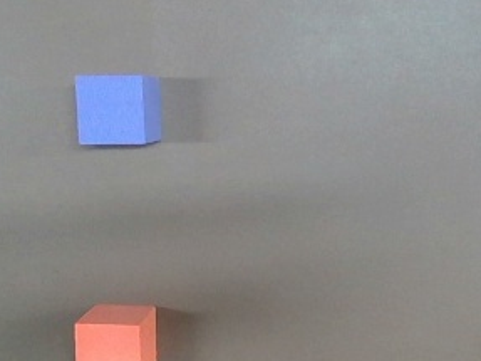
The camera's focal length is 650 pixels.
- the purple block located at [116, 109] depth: 22 inches
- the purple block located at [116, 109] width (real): 3 inches
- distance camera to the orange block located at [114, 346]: 24 inches
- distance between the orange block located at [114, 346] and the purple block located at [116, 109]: 9 inches
